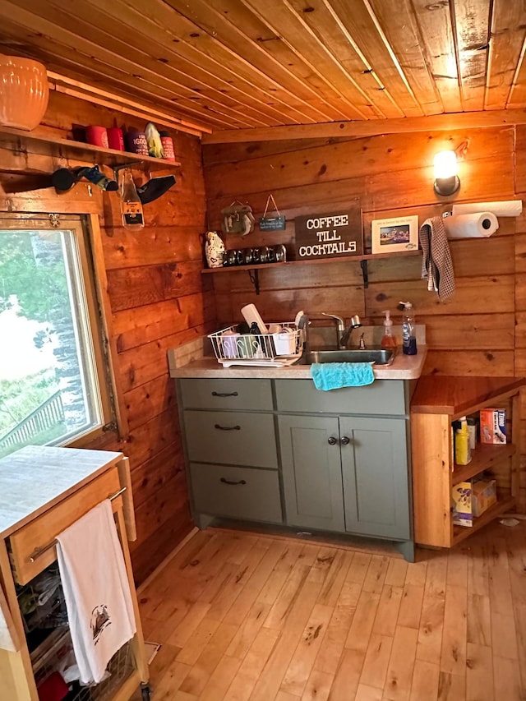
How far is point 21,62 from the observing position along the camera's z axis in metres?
1.52

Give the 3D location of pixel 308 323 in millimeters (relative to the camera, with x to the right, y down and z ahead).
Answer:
(258, -154, 2979)

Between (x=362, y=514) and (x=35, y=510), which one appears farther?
(x=362, y=514)

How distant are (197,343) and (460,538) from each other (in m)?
1.66

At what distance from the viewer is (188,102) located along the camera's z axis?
7.39 feet

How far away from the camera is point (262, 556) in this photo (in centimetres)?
263

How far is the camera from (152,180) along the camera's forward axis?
2.25 m

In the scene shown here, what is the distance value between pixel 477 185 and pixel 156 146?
5.06 feet

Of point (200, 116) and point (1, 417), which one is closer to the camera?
point (1, 417)

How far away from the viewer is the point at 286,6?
1250 millimetres

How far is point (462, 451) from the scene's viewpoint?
2.56m

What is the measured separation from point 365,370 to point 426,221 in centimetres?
80

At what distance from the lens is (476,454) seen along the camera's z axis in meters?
2.66

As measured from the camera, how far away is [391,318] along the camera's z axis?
112 inches

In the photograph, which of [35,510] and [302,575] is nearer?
[35,510]

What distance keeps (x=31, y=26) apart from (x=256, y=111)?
1.18 m

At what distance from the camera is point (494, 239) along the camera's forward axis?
8.52ft

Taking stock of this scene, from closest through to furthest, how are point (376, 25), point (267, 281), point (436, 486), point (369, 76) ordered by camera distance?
point (376, 25), point (369, 76), point (436, 486), point (267, 281)

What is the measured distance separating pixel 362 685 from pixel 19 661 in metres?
1.13

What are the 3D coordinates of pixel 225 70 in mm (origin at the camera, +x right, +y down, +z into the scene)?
(-126, -943, 1771)

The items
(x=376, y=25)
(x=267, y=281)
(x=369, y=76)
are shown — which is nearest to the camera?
(x=376, y=25)

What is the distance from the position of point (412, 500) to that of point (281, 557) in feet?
2.31

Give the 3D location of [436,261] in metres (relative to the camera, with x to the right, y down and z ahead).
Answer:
(0.82, -0.42, 2.48)
